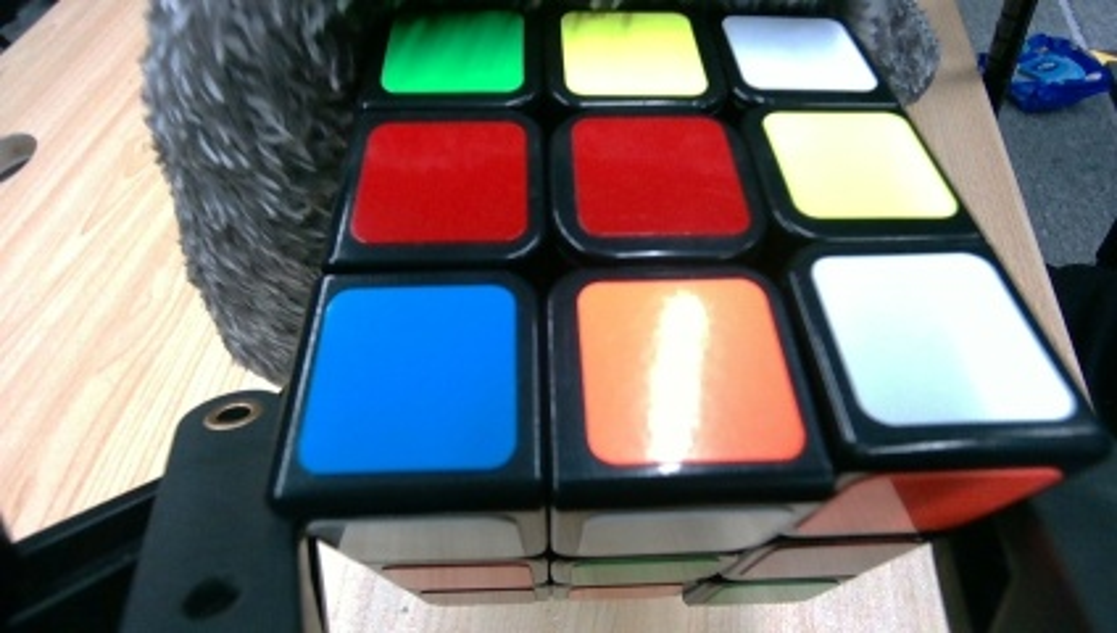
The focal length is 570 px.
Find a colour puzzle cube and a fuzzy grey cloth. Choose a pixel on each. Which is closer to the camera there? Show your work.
Colour puzzle cube: at (681, 375), depth ≈ 5.3 cm
Fuzzy grey cloth: at (248, 69), depth ≈ 7.9 cm
Comparison: 5.3 < 7.9
Answer: colour puzzle cube
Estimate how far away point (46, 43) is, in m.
0.40
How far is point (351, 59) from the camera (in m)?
0.08
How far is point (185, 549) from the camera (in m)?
0.06
